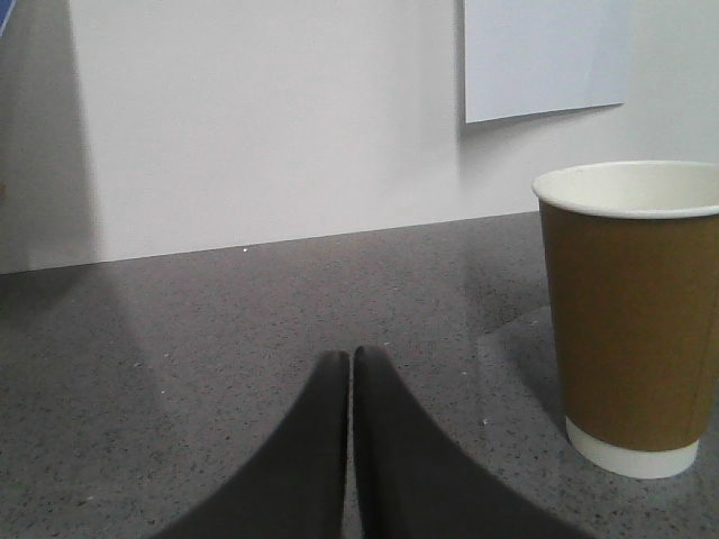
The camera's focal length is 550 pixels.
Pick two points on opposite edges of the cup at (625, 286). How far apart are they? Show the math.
Actual size ≈ 14.6 cm
Opposite edges: (625, 162), (625, 475)
Size in pixels = 475 − 162 = 313 px
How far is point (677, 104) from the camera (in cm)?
61.8
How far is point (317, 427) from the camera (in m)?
0.08
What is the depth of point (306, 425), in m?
0.09
